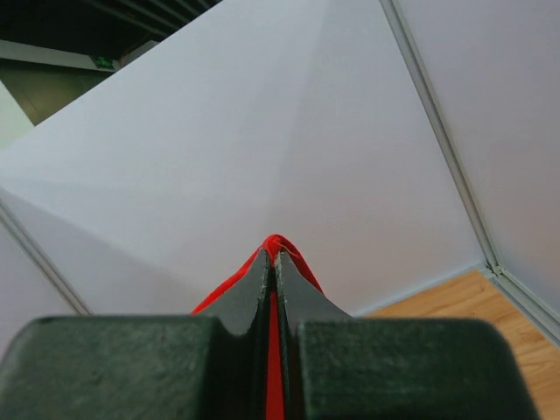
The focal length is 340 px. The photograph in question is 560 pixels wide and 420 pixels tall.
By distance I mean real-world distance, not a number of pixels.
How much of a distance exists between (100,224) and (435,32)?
3.260ft

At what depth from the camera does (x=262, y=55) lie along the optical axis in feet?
2.725

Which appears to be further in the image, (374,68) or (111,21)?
(111,21)

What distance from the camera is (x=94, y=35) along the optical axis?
13.627 feet

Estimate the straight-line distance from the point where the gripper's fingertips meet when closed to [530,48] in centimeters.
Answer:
52.4

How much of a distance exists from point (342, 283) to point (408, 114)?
20.29 inches

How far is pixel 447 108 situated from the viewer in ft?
2.628

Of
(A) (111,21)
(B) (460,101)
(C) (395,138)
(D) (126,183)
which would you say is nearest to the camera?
(B) (460,101)

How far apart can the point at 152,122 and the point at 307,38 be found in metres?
0.451

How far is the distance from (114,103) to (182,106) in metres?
0.182

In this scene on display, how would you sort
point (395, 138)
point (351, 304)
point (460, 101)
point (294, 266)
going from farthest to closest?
point (351, 304), point (395, 138), point (460, 101), point (294, 266)

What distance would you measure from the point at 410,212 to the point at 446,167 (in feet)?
0.494

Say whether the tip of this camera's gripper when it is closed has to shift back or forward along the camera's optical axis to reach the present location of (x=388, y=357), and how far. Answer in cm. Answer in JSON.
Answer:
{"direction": "back", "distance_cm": 11.8}

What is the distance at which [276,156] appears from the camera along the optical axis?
913 mm

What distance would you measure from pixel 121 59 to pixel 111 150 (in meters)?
4.667

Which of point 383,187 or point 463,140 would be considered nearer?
point 463,140

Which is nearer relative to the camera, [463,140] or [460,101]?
[460,101]

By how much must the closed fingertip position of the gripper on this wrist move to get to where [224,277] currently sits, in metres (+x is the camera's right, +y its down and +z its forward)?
(-0.157, 0.192, 0.890)

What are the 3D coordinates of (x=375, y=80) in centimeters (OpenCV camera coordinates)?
(24.8, -31.8, 83.9)

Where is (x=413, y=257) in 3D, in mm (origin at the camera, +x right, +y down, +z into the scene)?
(401, 144, 987)

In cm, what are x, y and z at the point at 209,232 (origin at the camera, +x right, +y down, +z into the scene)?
(-19.5, 6.9, 99.3)

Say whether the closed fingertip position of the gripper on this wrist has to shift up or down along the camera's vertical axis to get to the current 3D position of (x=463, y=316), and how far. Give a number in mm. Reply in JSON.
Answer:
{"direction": "down", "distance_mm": 240}

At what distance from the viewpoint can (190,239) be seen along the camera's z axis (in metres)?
1.003

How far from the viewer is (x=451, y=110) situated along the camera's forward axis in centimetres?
78.8

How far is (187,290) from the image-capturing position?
106.0cm

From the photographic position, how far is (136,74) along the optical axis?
2.810ft

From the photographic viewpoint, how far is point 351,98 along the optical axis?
856mm
